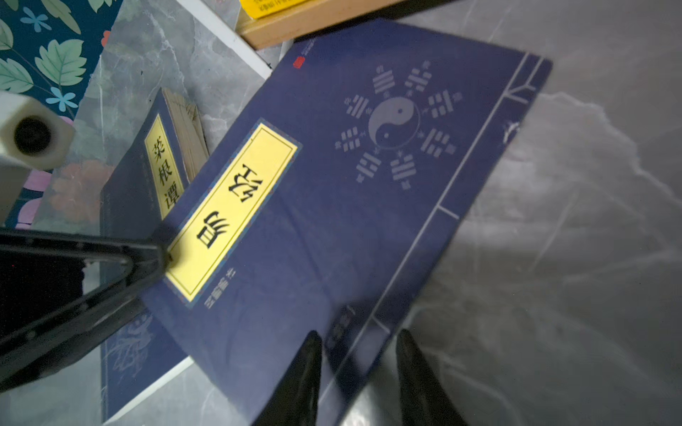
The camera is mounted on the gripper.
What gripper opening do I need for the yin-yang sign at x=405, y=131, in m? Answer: I'd estimate 0.025 meters.
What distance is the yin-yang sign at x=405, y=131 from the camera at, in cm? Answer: Somewhere near 10.9 centimeters.
